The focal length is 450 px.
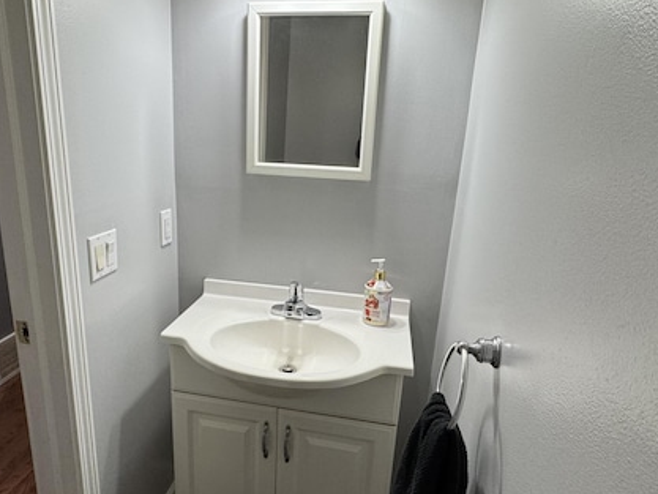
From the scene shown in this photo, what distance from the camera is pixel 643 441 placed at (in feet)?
1.35

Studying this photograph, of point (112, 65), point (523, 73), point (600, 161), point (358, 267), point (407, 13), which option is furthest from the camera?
point (358, 267)

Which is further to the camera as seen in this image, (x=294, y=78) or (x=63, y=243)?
(x=294, y=78)

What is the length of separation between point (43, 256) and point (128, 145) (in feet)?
1.39

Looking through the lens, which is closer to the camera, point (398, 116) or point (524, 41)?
point (524, 41)

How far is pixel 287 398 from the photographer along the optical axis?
4.36ft

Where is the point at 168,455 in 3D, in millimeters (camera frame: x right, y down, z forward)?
(-630, 799, 1742)

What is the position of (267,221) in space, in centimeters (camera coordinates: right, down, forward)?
(-23, -9, 159)

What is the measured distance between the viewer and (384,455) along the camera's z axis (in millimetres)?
1352

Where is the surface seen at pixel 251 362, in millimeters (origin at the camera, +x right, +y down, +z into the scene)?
(-259, 369, 1474)

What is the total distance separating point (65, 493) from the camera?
1182 mm

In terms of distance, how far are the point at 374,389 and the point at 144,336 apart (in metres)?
0.76

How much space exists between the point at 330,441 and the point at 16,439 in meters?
1.58

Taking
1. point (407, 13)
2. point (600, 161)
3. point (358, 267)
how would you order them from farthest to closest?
point (358, 267) → point (407, 13) → point (600, 161)

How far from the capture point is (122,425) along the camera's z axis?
4.47 ft

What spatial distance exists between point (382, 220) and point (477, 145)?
0.42 meters

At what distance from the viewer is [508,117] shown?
93 cm

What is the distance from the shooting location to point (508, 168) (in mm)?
897

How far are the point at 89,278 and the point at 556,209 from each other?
1.05 m

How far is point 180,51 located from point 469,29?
915mm

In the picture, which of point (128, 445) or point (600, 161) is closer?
point (600, 161)

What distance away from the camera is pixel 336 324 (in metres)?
1.53

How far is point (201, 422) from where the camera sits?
139cm
